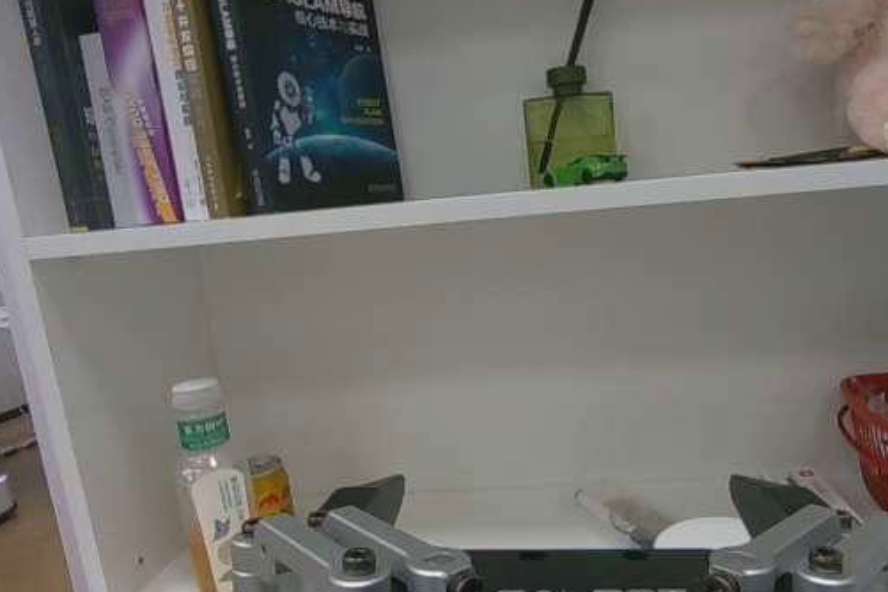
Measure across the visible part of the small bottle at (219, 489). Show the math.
True span ≈ 5.4 cm
Endpoints: (180, 496), (244, 485)
Span in pixels = √((244 - 180)² + (496 - 485)²) = 65 px
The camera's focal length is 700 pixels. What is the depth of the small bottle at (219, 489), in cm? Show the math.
Depth = focal length · true span / span in pixels = 700 · 5.4 / 65 = 58.2 cm
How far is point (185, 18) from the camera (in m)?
0.556
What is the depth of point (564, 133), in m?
0.705
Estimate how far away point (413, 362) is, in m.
0.809
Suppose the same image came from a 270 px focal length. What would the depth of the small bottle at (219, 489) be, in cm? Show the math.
Depth = focal length · true span / span in pixels = 270 · 5.4 / 65 = 22.4 cm
